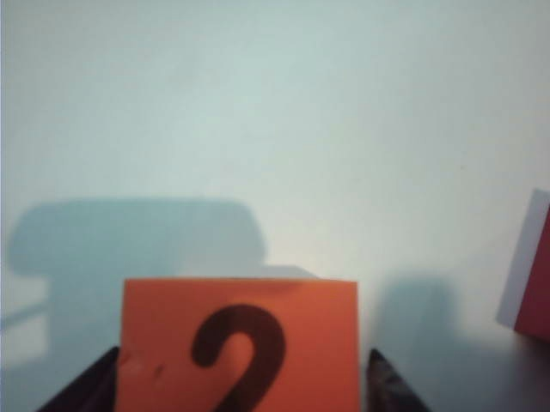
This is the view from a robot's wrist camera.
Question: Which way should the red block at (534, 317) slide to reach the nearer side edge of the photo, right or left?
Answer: Right.

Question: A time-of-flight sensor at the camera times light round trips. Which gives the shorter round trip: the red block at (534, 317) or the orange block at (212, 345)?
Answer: The orange block.

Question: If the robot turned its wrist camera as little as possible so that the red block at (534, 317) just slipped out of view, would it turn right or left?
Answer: Left.

